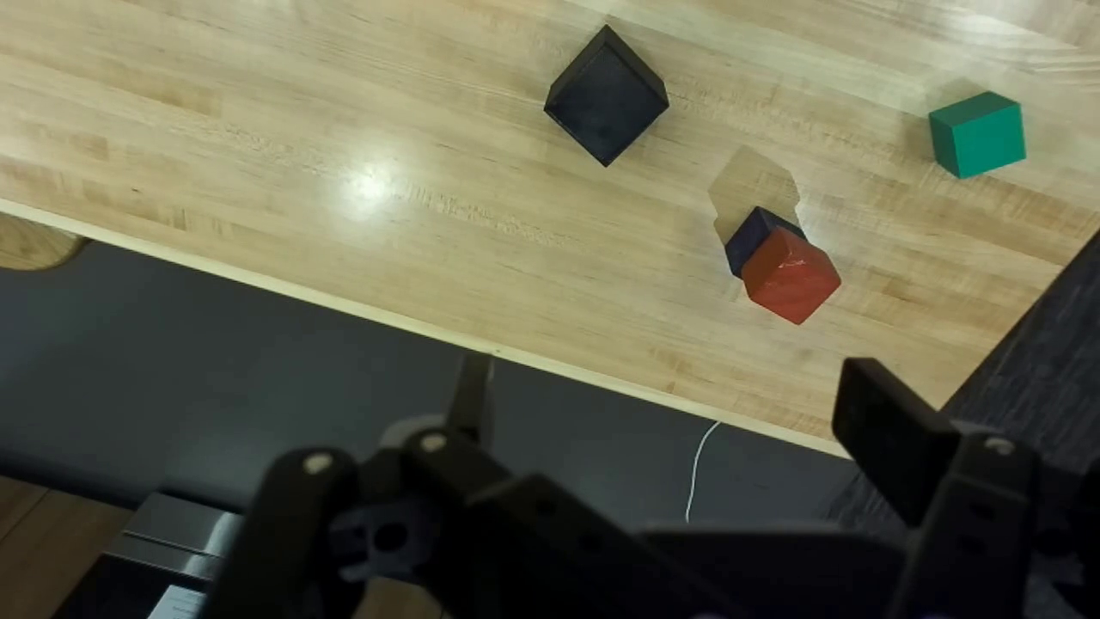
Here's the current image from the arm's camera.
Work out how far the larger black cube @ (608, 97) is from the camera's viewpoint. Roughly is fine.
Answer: approximately 46 centimetres
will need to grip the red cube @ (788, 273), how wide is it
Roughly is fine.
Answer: approximately 6 centimetres
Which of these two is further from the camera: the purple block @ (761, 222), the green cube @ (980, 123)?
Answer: the purple block
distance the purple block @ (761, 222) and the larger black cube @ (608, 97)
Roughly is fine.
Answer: approximately 18 centimetres
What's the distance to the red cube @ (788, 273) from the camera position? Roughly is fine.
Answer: approximately 48 centimetres
